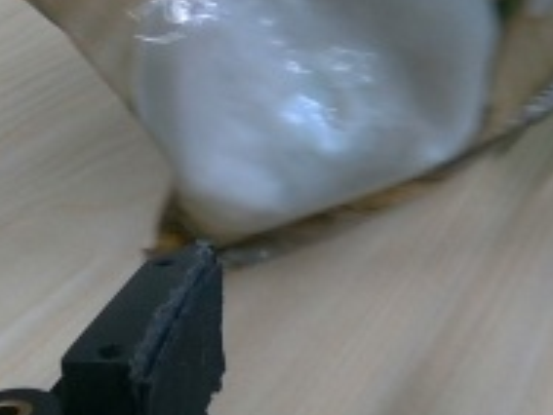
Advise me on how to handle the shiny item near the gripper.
Grip it gently; the wrapping may slip or tear
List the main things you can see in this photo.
Black gripper jaw, plastic-wrapped package, pale wood-grain surface
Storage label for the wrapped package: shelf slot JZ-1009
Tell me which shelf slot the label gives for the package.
JZ-1009
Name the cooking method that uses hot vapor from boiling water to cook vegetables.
Steaming
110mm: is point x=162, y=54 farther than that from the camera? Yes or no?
Yes
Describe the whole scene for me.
A whitish bundle with a shiny, plastic-like covering and brown edges rests on a pale wood-grain surface. A black gripper jaw with a rough edge reaches in from the lower left, close to the bundle's corner. The view is close up and somewhat blurry.
